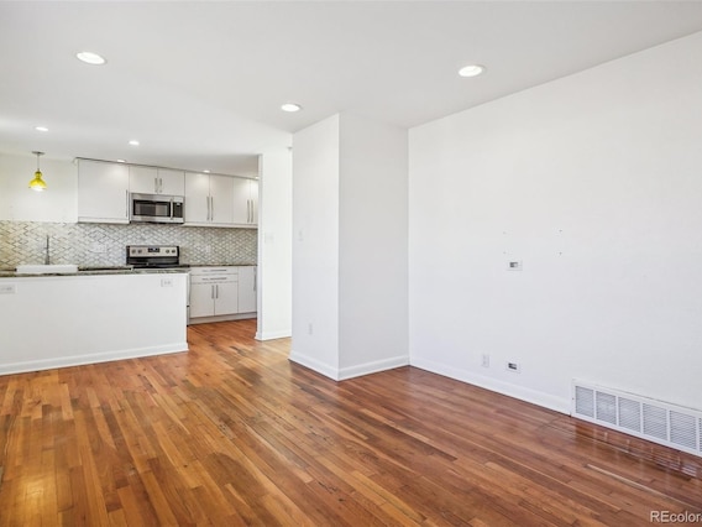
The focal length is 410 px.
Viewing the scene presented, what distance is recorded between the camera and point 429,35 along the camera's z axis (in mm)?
2434

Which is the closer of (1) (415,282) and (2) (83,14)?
(2) (83,14)

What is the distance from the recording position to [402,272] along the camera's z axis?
4227 millimetres

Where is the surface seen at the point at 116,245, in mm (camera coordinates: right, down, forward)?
(-3681, -282, 6323)

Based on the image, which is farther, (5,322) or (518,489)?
(5,322)

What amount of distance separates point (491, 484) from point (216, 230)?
20.5 ft

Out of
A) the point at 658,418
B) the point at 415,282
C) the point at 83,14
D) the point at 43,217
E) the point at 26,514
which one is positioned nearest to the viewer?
the point at 26,514

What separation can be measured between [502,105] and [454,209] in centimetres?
94

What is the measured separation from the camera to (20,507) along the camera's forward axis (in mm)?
1807

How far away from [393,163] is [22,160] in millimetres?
5217

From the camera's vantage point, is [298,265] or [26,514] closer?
[26,514]

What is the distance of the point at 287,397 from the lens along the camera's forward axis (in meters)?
3.30

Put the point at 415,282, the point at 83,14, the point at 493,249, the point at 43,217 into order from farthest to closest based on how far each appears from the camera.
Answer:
the point at 43,217 → the point at 415,282 → the point at 493,249 → the point at 83,14

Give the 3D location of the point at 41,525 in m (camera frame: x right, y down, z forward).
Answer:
(-1.31, 1.11, 1.70)

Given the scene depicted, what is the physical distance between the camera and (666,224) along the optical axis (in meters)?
2.60

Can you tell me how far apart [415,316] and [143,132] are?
3.51 m

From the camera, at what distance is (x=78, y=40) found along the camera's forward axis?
2.43 m

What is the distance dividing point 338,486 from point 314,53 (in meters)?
2.54

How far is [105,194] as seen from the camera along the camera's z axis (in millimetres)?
5828

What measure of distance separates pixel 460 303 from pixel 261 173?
3.10 metres

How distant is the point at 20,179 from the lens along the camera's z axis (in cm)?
556

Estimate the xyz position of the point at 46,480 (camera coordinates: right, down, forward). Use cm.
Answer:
(-155, 110, 203)

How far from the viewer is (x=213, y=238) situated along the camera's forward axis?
723cm
